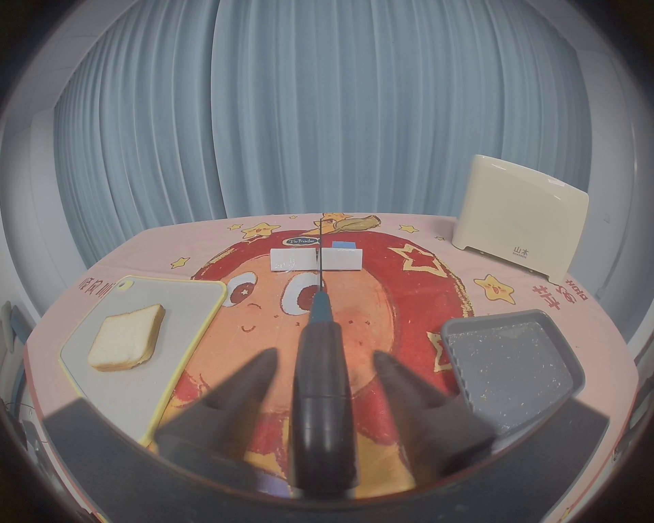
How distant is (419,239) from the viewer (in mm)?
296

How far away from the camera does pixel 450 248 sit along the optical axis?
10.42 inches

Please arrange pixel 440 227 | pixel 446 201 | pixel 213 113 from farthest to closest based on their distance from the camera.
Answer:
pixel 446 201, pixel 213 113, pixel 440 227

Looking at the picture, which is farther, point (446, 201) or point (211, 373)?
point (446, 201)

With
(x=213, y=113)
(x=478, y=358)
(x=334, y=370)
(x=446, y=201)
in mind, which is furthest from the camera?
(x=446, y=201)

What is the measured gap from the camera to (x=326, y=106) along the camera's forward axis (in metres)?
0.662

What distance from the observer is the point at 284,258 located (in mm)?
219

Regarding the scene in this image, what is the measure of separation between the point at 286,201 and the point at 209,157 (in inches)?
19.31

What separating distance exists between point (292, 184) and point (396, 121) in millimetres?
602

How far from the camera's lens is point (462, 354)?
105 mm

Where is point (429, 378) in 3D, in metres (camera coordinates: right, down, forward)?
(0.075, 0.085, 0.103)

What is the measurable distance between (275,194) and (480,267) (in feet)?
3.014

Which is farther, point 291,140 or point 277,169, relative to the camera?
point 277,169

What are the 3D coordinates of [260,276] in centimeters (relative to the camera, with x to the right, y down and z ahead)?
(-8.3, 1.9, 21.6)

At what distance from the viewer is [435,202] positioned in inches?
34.40

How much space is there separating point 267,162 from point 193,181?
1.524 ft

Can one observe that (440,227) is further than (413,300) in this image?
Yes

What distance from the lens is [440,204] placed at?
87.1cm

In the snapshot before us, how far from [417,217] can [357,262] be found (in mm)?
284

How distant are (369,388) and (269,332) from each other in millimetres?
93

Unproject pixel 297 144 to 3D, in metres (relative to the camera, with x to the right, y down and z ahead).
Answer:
(-0.137, -0.551, 0.734)

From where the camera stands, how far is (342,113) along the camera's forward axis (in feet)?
2.172

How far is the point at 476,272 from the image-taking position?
0.669ft
